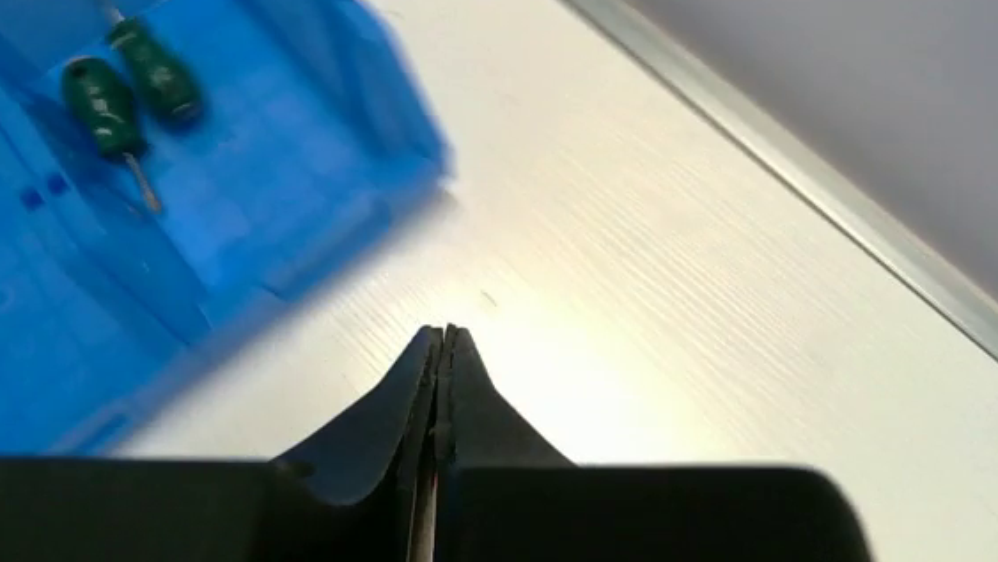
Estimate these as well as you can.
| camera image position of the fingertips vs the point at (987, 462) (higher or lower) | Higher |
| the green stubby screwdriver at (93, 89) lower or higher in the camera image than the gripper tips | Higher |
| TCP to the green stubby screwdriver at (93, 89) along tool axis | 0.228 m |
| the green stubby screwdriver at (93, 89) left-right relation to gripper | Left |
